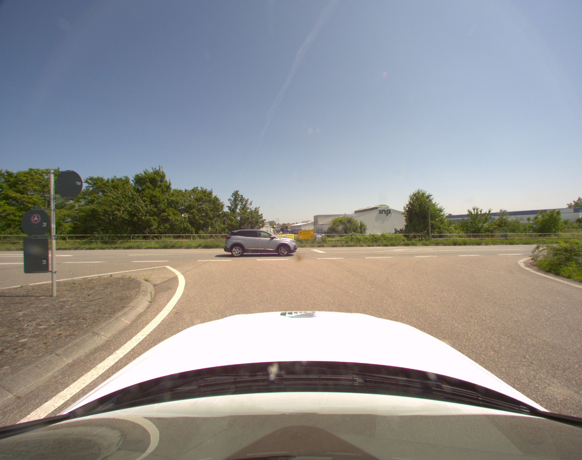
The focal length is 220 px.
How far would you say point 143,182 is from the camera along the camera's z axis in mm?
25665

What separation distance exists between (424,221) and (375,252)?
60.9 feet

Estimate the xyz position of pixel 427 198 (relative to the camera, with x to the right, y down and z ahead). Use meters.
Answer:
(17.20, -3.81, 28.28)

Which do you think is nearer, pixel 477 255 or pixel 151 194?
pixel 477 255

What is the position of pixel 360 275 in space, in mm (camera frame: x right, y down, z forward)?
(2172, 1525, 7255)

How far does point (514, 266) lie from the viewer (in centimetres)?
894

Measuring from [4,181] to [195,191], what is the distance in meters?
21.5

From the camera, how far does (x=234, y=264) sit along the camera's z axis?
9673 millimetres

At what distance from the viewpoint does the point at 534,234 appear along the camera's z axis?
106 feet

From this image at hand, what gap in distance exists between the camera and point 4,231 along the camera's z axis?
73.0 ft

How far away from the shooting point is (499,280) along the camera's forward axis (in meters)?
6.34

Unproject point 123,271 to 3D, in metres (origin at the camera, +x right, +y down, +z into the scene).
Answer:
(-6.36, 1.58, 8.09)

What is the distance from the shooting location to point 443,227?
1139 inches

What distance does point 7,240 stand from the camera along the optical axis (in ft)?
70.9

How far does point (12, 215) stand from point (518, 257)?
43.3 m

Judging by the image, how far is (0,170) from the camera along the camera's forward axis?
83.3ft

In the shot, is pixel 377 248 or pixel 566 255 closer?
pixel 566 255

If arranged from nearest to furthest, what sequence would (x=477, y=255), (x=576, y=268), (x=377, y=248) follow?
(x=576, y=268) → (x=477, y=255) → (x=377, y=248)

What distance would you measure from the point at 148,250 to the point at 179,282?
14.2 metres

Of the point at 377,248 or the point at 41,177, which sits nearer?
the point at 377,248

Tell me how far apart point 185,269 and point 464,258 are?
45.4 ft

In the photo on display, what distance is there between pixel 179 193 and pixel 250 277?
2393 cm

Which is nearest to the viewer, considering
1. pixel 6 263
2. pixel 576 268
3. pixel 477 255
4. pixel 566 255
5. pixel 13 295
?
pixel 13 295
